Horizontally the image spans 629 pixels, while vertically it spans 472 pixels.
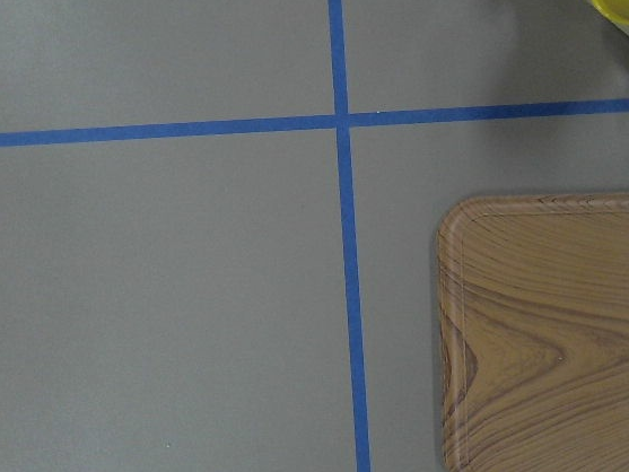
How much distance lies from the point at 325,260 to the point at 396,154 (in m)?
0.094

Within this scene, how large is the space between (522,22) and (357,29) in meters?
0.123

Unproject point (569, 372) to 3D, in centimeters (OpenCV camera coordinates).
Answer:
(18.2, 9.7, 37.2)

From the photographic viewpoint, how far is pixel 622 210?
1.222 feet

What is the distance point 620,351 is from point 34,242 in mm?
431

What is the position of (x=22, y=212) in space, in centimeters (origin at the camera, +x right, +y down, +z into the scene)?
(-21.3, -1.7, 38.5)

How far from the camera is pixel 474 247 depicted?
372 mm

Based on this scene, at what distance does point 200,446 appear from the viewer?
1.271 ft

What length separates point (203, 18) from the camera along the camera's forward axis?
0.384m

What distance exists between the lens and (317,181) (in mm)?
386

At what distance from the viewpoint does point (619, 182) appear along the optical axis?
387 millimetres

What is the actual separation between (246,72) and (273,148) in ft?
0.193

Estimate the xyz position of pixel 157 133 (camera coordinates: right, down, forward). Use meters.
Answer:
(-0.115, -0.075, 0.385)

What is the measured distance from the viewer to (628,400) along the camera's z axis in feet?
1.222

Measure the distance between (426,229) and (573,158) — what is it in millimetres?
122

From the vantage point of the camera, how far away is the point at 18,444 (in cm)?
38.6

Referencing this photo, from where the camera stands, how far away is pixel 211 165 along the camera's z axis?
386 millimetres

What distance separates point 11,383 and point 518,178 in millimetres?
402
